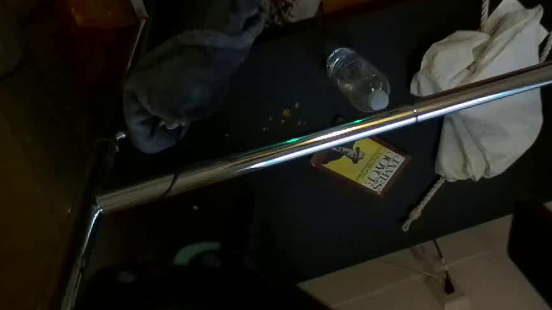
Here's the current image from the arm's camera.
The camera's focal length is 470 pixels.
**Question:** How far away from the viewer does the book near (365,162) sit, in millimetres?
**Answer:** 921 millimetres

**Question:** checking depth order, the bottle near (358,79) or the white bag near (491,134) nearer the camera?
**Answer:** the bottle

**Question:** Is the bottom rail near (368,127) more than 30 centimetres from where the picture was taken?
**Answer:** yep

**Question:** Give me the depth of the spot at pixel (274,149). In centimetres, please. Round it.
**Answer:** 42 centimetres

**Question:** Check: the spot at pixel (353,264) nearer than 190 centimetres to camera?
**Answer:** yep

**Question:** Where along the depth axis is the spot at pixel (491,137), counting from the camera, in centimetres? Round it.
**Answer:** 87 centimetres

